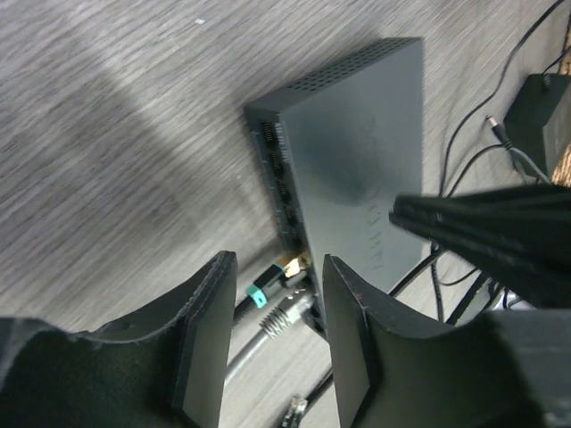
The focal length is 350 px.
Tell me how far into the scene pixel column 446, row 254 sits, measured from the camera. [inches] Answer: around 14.4 in
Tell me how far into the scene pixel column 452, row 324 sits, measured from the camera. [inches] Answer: around 18.3 in
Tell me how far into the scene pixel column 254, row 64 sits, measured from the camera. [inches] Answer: around 5.8 in
